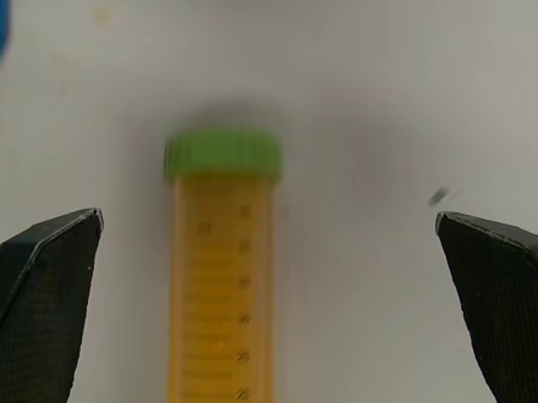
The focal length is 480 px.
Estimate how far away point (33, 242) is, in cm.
7.3
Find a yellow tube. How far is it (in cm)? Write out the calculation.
Location: (221, 261)
Edge pixels: (170, 313), (270, 315)
Span in pixels = sqrt((270 - 170)**2 + (315 - 313)**2) = 100 px
Actual span ~ 3.1 cm
Distance = focal length * actual span / span in pixels = 480 * 3.1 / 100 = 14.9 cm
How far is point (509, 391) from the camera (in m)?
0.076
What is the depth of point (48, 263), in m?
0.074
